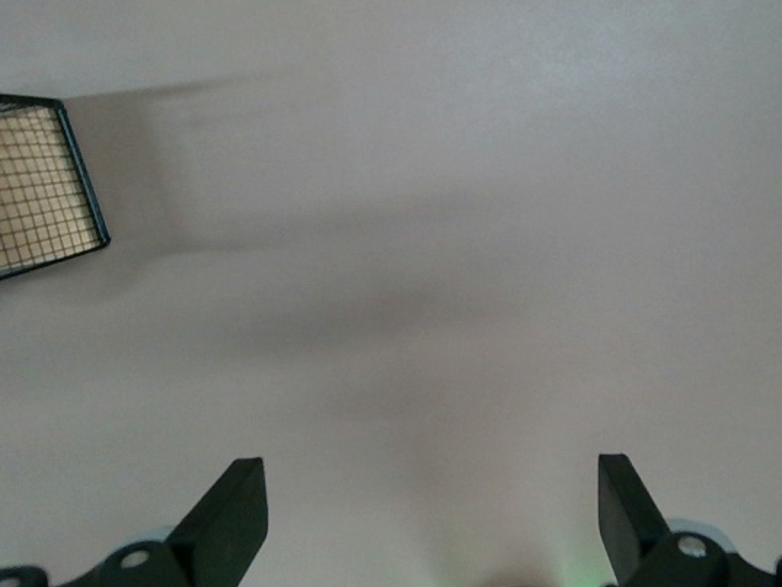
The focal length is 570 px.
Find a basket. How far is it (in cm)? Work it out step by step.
Pixel: (51, 185)
Endpoints: (55, 99), (55, 262)
Size in pixels = 262 - 99 = 163 px
True size ≈ 16.7 cm
Depth = focal length × true size / size in pixels = 570 × 16.7 / 163 = 58.4 cm
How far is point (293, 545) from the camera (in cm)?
70.4
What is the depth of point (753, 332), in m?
0.616
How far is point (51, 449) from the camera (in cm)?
68.1
